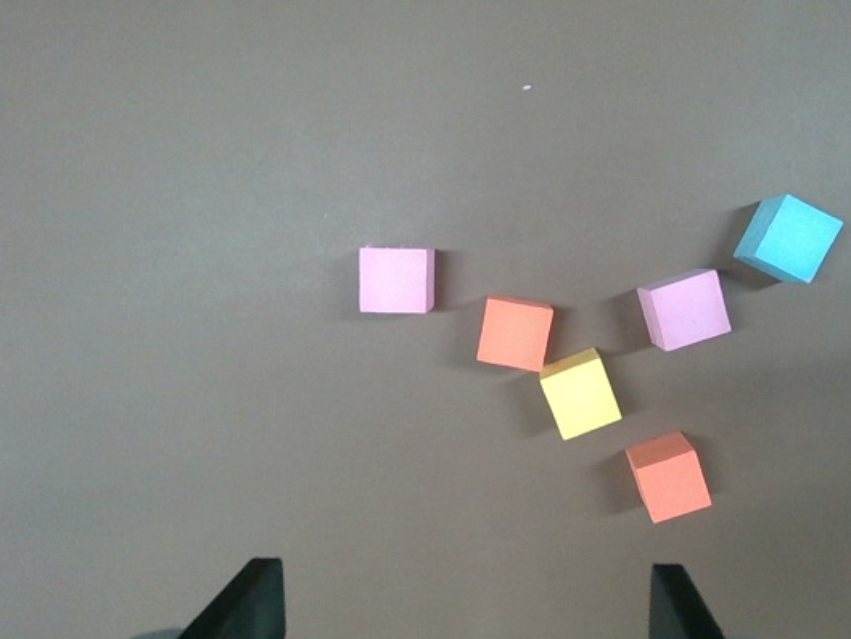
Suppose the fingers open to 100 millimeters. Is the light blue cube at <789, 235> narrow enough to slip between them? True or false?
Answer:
true
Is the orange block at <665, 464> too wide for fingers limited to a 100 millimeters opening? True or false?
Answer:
false
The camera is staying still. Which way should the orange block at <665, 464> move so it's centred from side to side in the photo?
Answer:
left
